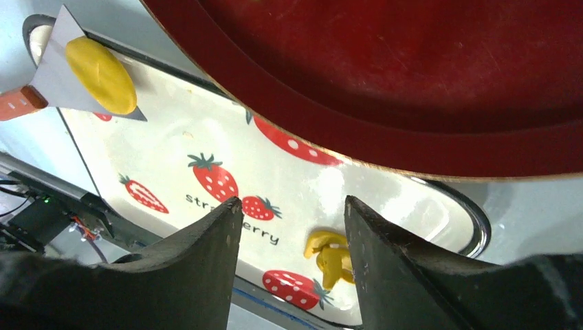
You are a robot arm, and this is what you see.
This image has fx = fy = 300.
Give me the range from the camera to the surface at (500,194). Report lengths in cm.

about 16.8 cm

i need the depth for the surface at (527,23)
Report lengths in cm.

about 11.3 cm

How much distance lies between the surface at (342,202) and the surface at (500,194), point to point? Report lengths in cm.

about 9.9 cm

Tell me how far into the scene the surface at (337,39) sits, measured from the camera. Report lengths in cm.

about 14.5 cm

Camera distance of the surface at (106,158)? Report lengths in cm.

about 32.7 cm

